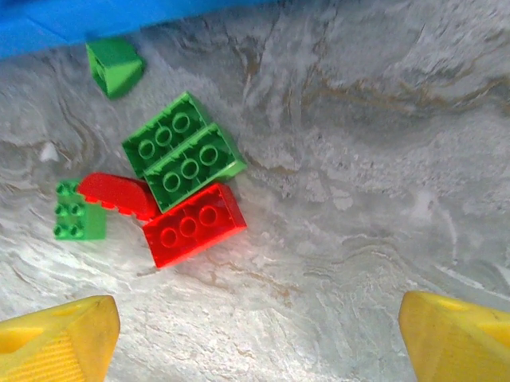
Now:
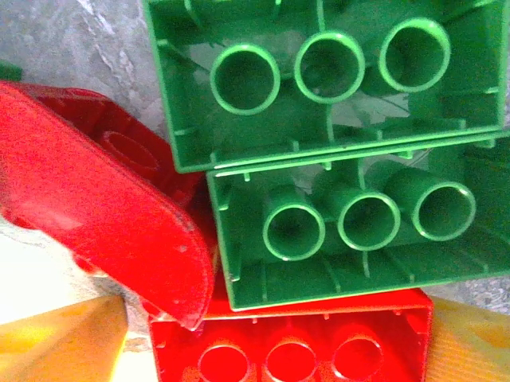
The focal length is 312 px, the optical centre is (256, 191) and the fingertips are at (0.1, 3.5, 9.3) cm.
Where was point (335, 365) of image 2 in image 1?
[202, 221]
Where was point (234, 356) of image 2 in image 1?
[170, 231]
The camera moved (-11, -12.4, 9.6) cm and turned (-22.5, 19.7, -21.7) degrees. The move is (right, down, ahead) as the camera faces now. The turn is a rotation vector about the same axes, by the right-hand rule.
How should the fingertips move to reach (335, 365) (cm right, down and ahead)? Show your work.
Same point in image 1: (202, 221)
Lens distortion: small
Without the rotation = (202, 221) rotated by (22.5, -19.7, 21.7) degrees = (91, 42)
Shift in y = 42 - 365 = -323 px
Pixels from centre = 42 - 191 = -149 px
Depth = (focal length * move down - pixels from centre * move ahead) / shift = (312 * (-12.4) - (-149) * 9.6) / (-323) = (-3868.8 - (-1430.4)) / (-323) = -2438.4 / (-323) = 7.5 cm
Right of the camera = (x - centre x) * depth / focal length = (335 - 256) * 7.5 / 312 = 1.9 cm
Down from the camera = (y - centre y) * depth / focal length = (365 - 191) * 7.5 / 312 = 4.2 cm
From the fingertips = (right, down, depth) - fingertips = (1.9, 4.2, 7.5) - (0.1, 3.5, 9.3) = (1.8, 0.7, -1.8) cm
Would the fingertips close on that exact spot? yes
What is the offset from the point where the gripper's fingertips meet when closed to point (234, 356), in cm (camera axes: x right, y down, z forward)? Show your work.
Same point in image 1: (170, 231)
Lens distortion: small
Without the rotation = (170, 231) rotated by (22.5, -19.7, 21.7) degrees = (44, 35)
Shift in y = 35 - 356 = -321 px
Pixels from centre = 35 - 191 = -156 px
Depth = (focal length * move down - pixels from centre * move ahead) / shift = (312 * (-12.4) - (-156) * 9.6) / (-321) = (-3868.8 - (-1497.6)) / (-321) = -2371.2 / (-321) = 7.4 cm
Right of the camera = (x - centre x) * depth / focal length = (234 - 256) * 7.4 / 312 = -0.5 cm
Down from the camera = (y - centre y) * depth / focal length = (356 - 191) * 7.4 / 312 = 3.9 cm
From the fingertips = (right, down, depth) - fingertips = (-0.5, 3.9, 7.4) - (0.1, 3.5, 9.3) = (-0.6, 0.4, -1.9) cm
Would the fingertips close on that exact spot? yes
